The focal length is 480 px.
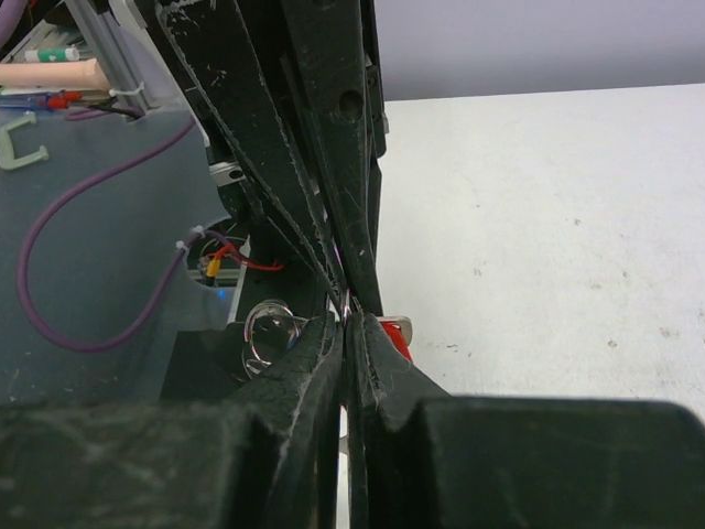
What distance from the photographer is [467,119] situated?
59.9 centimetres

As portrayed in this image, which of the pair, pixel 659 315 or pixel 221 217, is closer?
pixel 659 315

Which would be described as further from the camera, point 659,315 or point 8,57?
point 8,57

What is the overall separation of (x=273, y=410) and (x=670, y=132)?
630mm

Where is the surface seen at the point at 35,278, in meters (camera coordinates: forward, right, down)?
(0.503, -0.336, 0.015)

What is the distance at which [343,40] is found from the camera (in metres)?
0.134

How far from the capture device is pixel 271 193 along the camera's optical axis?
154 millimetres

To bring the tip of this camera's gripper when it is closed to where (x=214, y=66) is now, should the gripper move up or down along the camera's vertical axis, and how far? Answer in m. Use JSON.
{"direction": "up", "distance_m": 0.073}

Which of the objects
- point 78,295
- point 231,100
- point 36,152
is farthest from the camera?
point 36,152

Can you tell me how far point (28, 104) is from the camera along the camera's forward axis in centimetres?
71.3

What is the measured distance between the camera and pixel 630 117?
57.0 centimetres

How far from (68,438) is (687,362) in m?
0.452

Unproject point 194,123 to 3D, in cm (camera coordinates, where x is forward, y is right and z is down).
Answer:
(64.9, -21.5, -19.1)

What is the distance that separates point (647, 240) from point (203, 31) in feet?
1.512

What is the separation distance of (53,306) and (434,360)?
37.9cm

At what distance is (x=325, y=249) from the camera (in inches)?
6.17

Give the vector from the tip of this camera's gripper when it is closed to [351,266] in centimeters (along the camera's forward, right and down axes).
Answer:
(1.1, 0.3, -1.7)

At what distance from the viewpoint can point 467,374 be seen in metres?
0.389

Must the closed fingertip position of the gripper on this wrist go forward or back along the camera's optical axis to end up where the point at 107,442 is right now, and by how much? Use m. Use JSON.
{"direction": "back", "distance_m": 0.117}

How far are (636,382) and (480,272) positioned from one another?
15.4 centimetres

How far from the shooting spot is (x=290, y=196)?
5.98 inches

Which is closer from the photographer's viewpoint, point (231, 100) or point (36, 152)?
point (231, 100)

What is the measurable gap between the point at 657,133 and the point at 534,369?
0.354 metres

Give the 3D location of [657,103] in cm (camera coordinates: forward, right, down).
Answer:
(58.3, 37.6, -19.9)

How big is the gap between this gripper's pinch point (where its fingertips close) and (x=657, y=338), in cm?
35.4

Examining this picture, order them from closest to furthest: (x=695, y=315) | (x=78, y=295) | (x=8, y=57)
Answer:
(x=695, y=315)
(x=78, y=295)
(x=8, y=57)

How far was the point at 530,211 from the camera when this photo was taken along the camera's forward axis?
19.37 inches
